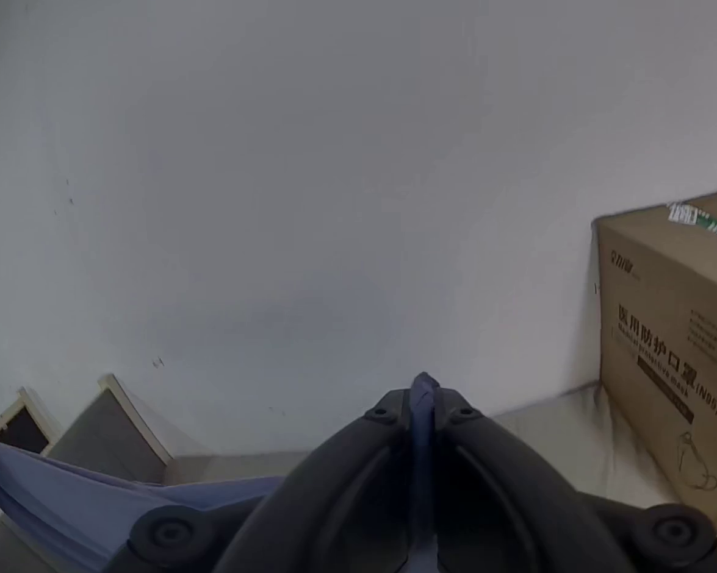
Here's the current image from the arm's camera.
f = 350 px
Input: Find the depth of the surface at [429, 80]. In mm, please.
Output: 598 millimetres
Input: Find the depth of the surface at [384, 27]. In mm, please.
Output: 564 millimetres
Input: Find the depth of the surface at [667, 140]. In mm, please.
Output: 549 millimetres
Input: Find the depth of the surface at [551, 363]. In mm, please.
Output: 829 millimetres
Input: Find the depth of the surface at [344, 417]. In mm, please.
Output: 953 millimetres
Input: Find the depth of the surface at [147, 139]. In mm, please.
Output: 708 millimetres
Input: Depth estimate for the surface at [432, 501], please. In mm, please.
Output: 89 millimetres
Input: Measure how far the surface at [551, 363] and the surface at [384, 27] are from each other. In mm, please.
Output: 921 millimetres
